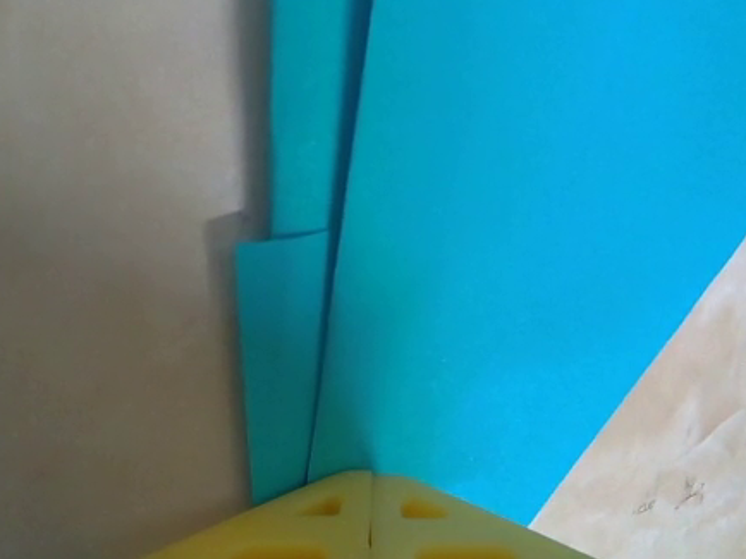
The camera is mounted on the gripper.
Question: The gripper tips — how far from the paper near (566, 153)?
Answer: 55 mm

